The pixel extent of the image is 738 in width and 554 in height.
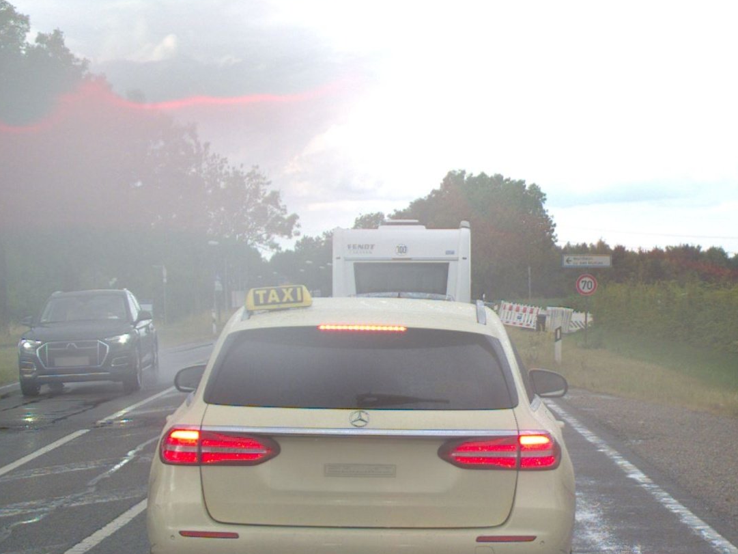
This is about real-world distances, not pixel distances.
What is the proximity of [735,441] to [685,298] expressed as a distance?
143 feet

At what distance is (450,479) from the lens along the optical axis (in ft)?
30.1

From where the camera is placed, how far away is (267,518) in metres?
9.19

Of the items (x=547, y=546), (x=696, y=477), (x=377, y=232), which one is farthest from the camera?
(x=377, y=232)

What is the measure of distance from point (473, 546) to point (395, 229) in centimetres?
2919

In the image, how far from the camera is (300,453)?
9195mm

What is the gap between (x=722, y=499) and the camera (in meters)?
17.8

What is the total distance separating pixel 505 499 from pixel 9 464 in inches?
485

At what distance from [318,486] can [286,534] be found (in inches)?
9.3

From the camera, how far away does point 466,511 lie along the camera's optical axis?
30.0 feet

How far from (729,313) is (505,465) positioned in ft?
168

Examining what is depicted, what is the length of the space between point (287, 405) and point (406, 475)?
0.54m

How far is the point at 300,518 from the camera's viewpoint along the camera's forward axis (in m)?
9.17

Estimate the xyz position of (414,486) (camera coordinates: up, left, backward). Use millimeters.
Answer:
(-821, -181, -9194)

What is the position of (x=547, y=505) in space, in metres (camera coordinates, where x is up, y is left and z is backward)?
(-0.89, -0.70, -9.19)

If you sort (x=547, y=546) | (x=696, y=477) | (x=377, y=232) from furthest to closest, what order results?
(x=377, y=232) → (x=696, y=477) → (x=547, y=546)

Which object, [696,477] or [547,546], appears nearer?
[547,546]

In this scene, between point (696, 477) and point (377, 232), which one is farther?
point (377, 232)

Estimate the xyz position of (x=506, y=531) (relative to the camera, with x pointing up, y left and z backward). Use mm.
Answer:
(-993, -540, -9187)

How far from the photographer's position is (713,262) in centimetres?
6698

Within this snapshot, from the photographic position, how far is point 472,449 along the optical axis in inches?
361

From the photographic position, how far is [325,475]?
9.20 meters
